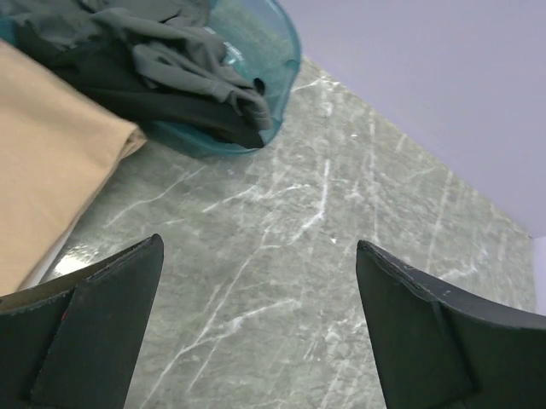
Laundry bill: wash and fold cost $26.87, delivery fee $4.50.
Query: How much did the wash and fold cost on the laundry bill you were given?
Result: The wash and fold cost $26.87.
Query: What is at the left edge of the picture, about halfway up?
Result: A piece of tan fabric
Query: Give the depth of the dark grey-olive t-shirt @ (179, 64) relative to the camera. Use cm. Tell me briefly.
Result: 29.0 cm.
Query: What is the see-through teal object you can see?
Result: It is a plastic bin.
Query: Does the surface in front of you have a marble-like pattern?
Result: Yes, it is grey with pale, marble-like veins.
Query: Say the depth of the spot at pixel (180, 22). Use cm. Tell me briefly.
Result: Close to 34.8 cm.
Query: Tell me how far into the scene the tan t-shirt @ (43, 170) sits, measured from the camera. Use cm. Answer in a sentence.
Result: Its depth is about 24.5 cm.
